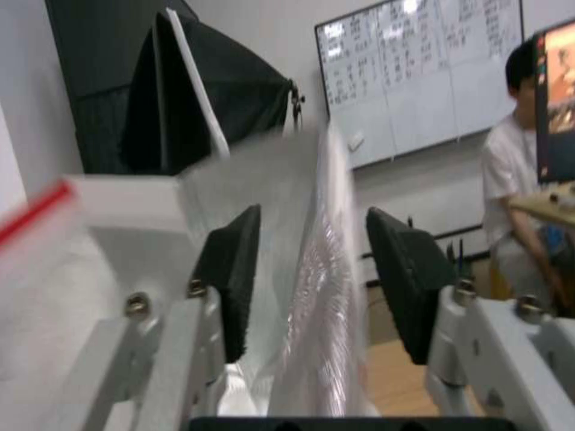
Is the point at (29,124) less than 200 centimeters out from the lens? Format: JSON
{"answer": true}
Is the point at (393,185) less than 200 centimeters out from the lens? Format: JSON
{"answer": false}
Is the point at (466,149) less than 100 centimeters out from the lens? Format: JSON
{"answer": false}
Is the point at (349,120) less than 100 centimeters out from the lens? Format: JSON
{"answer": false}
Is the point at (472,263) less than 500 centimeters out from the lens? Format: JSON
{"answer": true}
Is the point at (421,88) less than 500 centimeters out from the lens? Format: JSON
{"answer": true}
